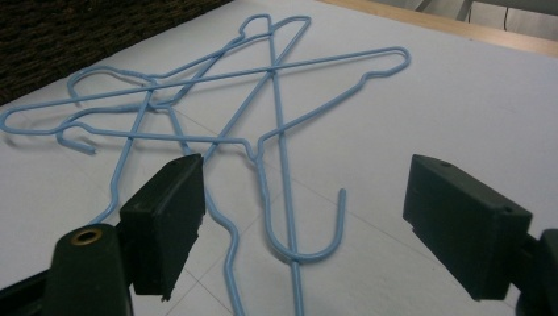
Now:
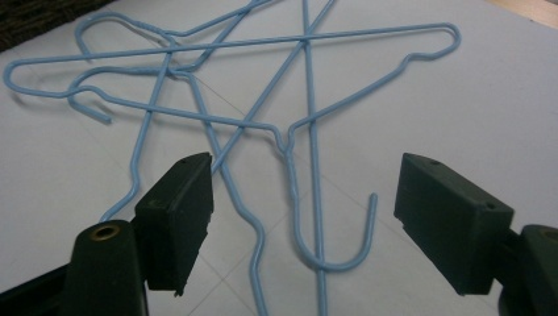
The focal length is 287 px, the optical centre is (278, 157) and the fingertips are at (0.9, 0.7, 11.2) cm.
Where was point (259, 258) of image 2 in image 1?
[234, 258]
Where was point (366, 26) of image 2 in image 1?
[326, 56]
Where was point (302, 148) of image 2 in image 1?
[272, 157]
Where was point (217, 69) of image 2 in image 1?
[194, 101]
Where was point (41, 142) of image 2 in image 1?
[28, 175]
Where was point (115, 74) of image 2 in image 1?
[101, 114]
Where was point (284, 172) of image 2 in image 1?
[256, 179]
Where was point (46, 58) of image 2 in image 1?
[39, 104]
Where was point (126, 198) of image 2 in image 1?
[105, 212]
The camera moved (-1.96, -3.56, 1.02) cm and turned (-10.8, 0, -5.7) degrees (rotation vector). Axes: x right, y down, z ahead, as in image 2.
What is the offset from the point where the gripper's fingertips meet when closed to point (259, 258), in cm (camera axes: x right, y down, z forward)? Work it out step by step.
Match in image 1: (234, 258)
Lens distortion: small
Without the rotation = (234, 258) rotated by (10.8, 0, 5.7) degrees = (229, 196)
Disparity in y = 196 - 258 = -62 px
Pixels from centre = 196 - 157 = 39 px
Depth = (focal length * move down - pixels from centre * move ahead) / disparity = (287 * (-3.56) - 39 * 1.02) / (-62) = (-1021.72 - 39.78) / (-62) = -1061.5 / (-62) = 17.1 cm
Right of the camera = (x - centre x) * depth / focal length = (259 - 278) * 17.1 / 287 = -1.1 cm
Down from the camera = (y - centre y) * depth / focal length = (258 - 157) * 17.1 / 287 = 6.0 cm
From the fingertips = (right, down, depth) - fingertips = (-1.1, 6.0, 17.1) - (0.9, 0.7, 11.2) = (-2.0, 5.3, 5.9) cm
Is that point where the fingertips would close? no
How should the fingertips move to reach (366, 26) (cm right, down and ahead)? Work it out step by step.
Match in image 1: (326, 56)
Lens distortion: small
Without the rotation = (326, 56) rotated by (10.8, 0, 5.7) degrees = (344, -4)
Disparity in y = -4 - 26 = -30 px
Pixels from centre = -4 - 157 = -161 px
Depth = (focal length * move down - pixels from centre * move ahead) / disparity = (287 * (-3.56) - (-161) * 1.02) / (-30) = (-1021.72 - (-164.22)) / (-30) = -857.5 / (-30) = 28.6 cm
Right of the camera = (x - centre x) * depth / focal length = (366 - 278) * 28.6 / 287 = 8.8 cm
Down from the camera = (y - centre y) * depth / focal length = (26 - 157) * 28.6 / 287 = -13.1 cm
From the fingertips = (right, down, depth) - fingertips = (8.8, -13.1, 28.6) - (0.9, 0.7, 11.2) = (7.9, -13.8, 17.4) cm
Is that point where the fingertips would close? no
